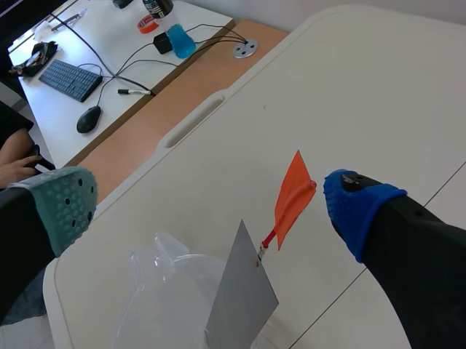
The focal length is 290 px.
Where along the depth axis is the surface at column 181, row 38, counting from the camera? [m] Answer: 0.867
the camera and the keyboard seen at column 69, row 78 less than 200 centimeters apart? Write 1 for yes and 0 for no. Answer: 1
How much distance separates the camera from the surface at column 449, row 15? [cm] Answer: 43.8
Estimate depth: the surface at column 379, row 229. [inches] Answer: 3.4
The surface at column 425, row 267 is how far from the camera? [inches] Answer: 2.7
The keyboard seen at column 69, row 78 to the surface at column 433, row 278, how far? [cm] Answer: 128.9
